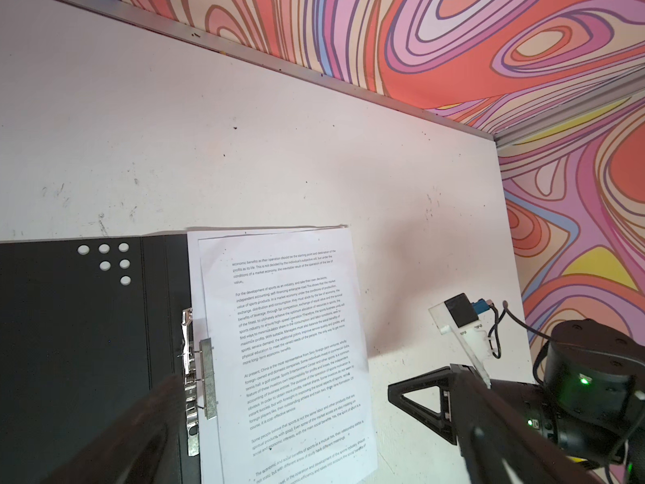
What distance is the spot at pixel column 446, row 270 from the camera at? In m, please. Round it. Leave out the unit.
0.53
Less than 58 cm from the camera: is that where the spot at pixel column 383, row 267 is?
yes
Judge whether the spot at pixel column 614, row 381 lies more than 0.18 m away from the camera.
yes
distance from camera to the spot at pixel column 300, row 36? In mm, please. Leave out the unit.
377
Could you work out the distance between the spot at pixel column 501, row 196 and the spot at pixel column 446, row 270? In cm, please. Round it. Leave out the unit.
31
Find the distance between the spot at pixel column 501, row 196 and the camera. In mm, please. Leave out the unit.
687
